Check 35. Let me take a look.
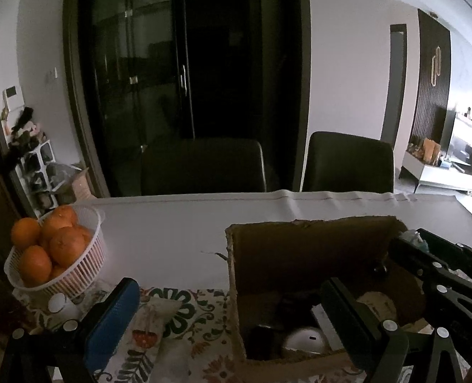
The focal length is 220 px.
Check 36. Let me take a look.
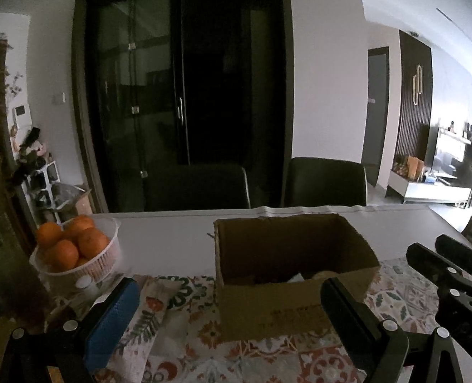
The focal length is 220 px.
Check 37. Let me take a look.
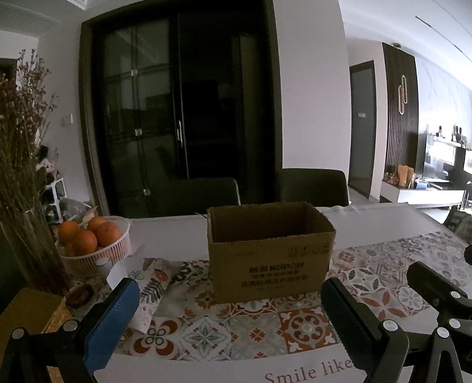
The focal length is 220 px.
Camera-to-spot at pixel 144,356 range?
I'd estimate 269 millimeters.

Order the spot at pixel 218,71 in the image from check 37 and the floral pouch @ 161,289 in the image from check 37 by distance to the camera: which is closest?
The floral pouch @ 161,289 in the image from check 37 is closer to the camera.

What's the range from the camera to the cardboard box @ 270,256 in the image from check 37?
Estimated at 365 millimeters.

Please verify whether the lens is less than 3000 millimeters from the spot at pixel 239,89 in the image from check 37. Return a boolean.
true

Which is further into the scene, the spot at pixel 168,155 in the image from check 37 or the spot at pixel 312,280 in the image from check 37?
Probably the spot at pixel 168,155 in the image from check 37.

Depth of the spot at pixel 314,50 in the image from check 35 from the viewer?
About 1039 millimeters.

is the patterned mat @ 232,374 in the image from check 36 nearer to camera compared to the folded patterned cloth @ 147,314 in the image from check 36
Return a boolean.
true

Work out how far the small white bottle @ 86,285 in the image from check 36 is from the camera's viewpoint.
Looks like 307 millimeters.

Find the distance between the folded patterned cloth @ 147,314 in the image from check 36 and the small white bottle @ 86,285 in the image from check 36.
Roughly 136 millimeters.

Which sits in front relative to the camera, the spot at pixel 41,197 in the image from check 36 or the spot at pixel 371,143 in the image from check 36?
The spot at pixel 41,197 in the image from check 36, by the look of it.

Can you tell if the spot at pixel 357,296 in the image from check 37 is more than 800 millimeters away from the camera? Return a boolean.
false

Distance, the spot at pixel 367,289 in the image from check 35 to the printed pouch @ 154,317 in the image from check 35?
That's roughly 326 millimeters.

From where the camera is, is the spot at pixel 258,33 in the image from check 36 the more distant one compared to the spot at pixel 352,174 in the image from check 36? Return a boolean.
true

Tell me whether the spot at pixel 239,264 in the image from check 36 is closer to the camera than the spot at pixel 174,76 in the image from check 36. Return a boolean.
true

